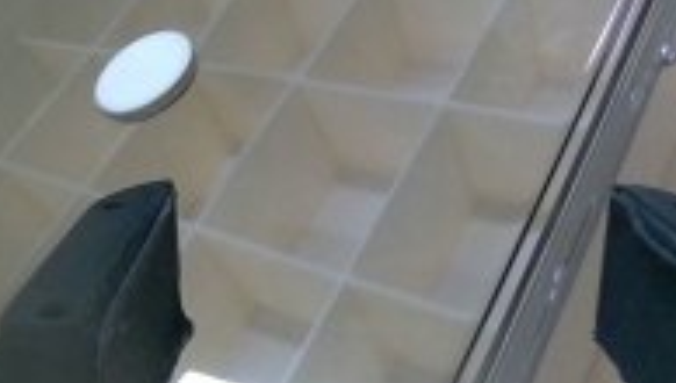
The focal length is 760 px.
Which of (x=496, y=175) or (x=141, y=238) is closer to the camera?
(x=141, y=238)

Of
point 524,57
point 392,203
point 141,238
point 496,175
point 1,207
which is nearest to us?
point 141,238

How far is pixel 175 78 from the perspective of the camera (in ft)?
0.752

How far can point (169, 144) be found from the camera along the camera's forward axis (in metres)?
0.284

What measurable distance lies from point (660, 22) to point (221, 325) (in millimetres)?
162

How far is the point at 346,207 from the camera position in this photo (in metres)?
0.277

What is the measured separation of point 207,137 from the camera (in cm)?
29.6

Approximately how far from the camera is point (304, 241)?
27.3 centimetres

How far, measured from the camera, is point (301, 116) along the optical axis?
261mm

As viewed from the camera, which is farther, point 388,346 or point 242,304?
point 242,304

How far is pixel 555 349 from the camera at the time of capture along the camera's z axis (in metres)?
0.174

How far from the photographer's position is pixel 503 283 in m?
0.151

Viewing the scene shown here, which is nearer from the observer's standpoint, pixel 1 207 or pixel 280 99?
pixel 280 99

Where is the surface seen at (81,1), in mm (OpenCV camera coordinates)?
(-125, -92, 365)

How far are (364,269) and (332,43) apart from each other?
9.6 centimetres

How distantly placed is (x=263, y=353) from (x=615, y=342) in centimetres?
17.4

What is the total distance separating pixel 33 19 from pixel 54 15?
0.035 ft

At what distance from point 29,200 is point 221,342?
0.102 meters

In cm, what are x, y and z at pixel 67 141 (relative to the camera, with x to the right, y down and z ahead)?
(-11.2, -2.1, 31.1)

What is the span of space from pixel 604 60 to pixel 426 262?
8.7cm

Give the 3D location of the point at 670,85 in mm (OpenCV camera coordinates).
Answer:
(95, -30, 218)

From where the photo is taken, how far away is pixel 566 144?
166 mm

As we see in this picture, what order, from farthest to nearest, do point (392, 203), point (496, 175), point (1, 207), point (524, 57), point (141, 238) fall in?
point (1, 207)
point (524, 57)
point (496, 175)
point (392, 203)
point (141, 238)
